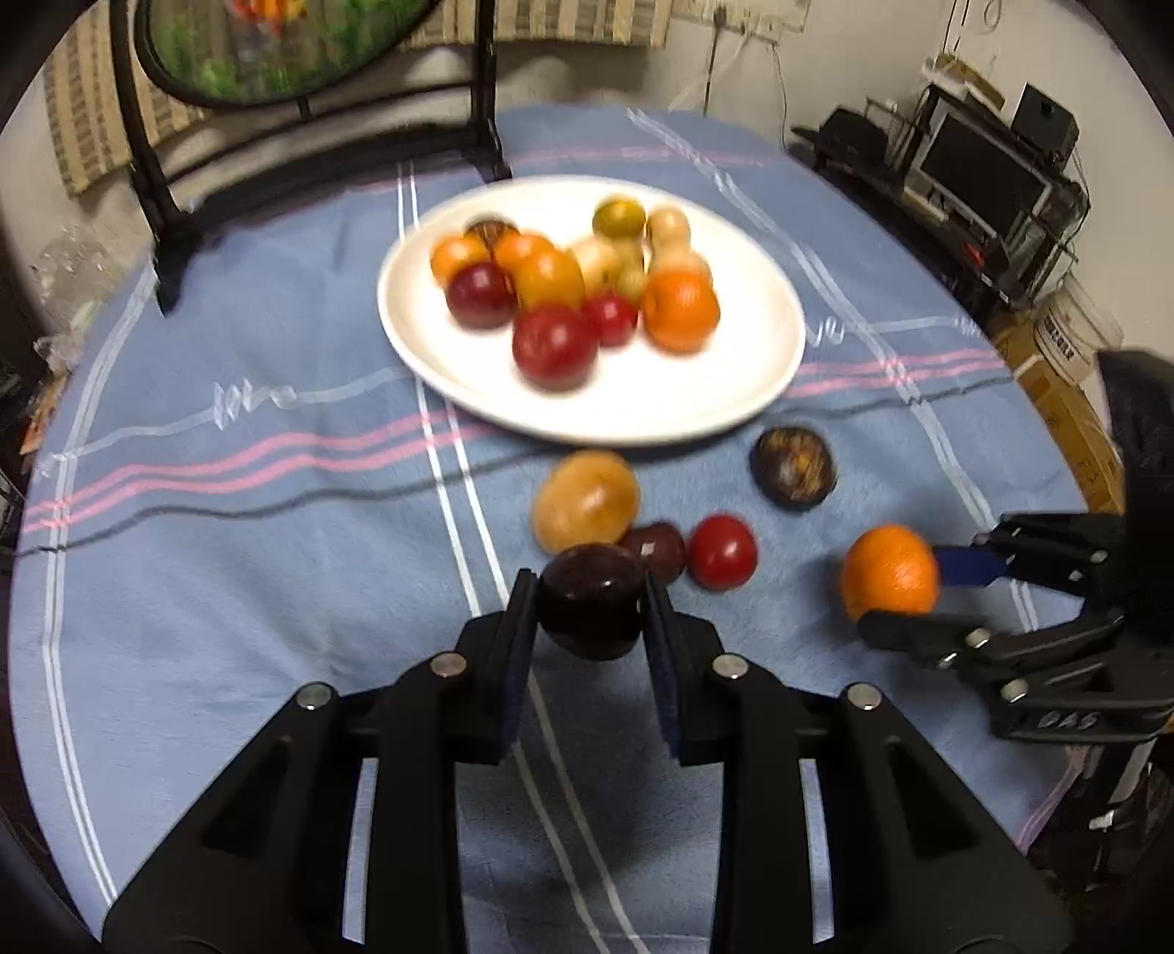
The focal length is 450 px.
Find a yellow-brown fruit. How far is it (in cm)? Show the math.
Position in the image: (585, 500)
Opposite edges: (532, 509), (639, 490)
Apparent size = √((639 - 532)² + (509 - 490)²) = 109 px
True size ≈ 4.2 cm
Distance from the camera = focal length × true size / apparent size = 450 × 4.2 / 109 = 17.3 cm
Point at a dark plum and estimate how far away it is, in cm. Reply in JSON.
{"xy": [591, 607], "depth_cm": 10.6}
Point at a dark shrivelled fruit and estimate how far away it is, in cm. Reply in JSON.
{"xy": [793, 467], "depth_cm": 19.9}
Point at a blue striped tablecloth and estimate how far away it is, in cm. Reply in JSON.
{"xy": [243, 558], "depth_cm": 16.2}
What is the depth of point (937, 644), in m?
0.106
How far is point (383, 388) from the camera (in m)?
0.221
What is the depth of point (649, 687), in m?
0.162
